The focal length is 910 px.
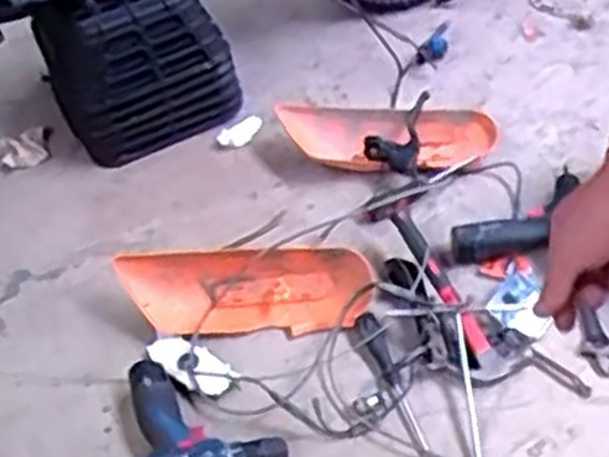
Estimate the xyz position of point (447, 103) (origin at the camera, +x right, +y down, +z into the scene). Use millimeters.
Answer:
(235, -203, 1499)

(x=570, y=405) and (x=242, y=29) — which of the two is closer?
(x=570, y=405)

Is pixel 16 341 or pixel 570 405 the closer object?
pixel 570 405

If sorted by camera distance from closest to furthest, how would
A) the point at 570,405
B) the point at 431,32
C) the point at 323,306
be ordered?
the point at 570,405 < the point at 323,306 < the point at 431,32

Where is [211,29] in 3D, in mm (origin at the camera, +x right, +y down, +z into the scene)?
(-144, -311, 1456)

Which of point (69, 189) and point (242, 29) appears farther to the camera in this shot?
point (242, 29)

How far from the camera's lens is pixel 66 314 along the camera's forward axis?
1.241 m

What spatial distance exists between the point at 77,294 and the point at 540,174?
0.699 m

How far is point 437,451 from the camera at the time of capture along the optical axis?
1.058 metres

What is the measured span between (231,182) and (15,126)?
385 mm

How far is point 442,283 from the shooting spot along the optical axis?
3.882ft

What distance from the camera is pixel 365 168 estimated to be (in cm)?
140.1

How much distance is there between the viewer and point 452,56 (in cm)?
161.2

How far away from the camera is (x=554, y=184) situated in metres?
1.347

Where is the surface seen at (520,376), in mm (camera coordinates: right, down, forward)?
(265, 181, 1104)

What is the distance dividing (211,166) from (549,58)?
0.613 meters

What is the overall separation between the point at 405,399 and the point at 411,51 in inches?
28.85

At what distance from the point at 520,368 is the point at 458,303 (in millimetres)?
115

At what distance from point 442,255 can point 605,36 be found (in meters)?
0.612

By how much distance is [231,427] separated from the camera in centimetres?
108.0

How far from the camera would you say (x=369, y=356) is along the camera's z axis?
44.69 inches

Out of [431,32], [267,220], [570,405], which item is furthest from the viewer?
[431,32]

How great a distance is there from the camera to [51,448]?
1.100 m
